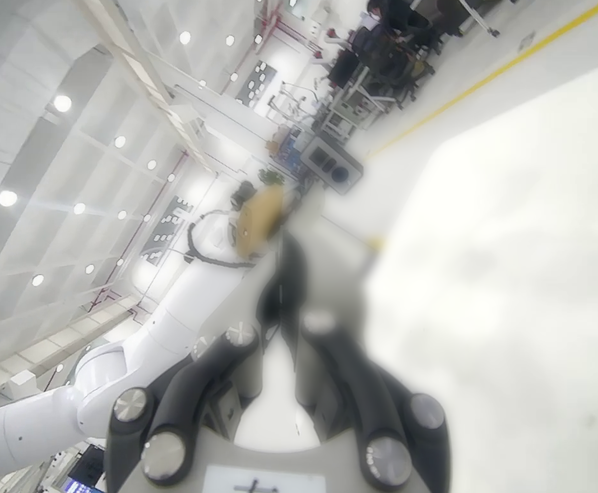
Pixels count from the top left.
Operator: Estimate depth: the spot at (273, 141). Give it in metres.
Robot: 4.983 m.
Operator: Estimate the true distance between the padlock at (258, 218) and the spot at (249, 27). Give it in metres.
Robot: 7.117 m.
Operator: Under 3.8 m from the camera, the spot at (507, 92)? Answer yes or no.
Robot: Yes.
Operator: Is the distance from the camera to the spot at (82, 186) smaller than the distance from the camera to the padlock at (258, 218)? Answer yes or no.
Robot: No.
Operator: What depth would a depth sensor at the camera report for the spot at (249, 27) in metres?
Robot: 5.789 m.
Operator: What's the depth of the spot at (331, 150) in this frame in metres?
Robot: 0.309 m.
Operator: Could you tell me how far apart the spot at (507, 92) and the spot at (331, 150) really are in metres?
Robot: 2.140 m.
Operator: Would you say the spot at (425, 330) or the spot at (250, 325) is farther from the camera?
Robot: The spot at (425, 330).
